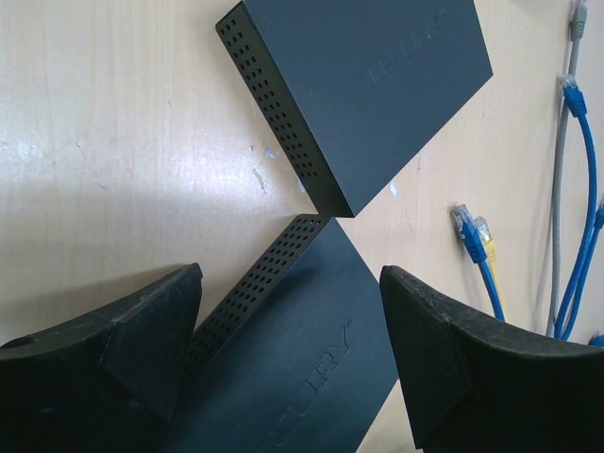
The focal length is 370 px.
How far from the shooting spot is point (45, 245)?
0.12 metres

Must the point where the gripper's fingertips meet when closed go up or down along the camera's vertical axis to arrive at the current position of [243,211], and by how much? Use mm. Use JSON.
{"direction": "up", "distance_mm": 25}

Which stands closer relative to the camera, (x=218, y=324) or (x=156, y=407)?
(x=156, y=407)

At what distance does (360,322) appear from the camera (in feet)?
0.58

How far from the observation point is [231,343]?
13.6cm

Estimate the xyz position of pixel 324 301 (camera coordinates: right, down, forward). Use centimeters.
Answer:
(0.9, 3.1, 16.2)

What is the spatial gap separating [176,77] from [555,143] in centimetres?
37.8

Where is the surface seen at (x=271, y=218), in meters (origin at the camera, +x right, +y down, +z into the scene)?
(-0.015, -0.006, 0.171)

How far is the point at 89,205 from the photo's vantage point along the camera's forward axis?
12.7cm

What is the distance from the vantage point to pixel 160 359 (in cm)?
10.9

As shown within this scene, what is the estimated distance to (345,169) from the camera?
0.17m

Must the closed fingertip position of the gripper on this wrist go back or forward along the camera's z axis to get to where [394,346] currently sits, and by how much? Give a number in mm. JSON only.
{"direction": "back", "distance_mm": 20}

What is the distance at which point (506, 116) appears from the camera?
0.30 m

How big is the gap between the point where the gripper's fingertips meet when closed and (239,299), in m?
0.02

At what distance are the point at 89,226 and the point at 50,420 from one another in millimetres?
78

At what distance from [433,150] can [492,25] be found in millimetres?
127

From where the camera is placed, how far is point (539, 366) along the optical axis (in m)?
0.05

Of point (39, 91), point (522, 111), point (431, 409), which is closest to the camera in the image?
point (431, 409)

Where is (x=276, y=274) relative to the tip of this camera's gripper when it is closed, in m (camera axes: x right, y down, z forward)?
(-0.005, 0.001, 0.002)

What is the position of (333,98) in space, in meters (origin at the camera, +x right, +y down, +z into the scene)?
(0.012, -0.057, 0.158)

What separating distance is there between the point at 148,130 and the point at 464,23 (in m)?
0.19

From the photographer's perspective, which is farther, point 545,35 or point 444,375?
point 545,35

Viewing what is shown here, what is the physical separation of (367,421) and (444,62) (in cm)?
19.6

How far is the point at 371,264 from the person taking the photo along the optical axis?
0.21 metres

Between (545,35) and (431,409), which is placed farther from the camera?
(545,35)

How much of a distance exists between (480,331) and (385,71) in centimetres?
13.8

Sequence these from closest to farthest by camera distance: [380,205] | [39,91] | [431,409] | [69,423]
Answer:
[69,423] → [431,409] → [39,91] → [380,205]
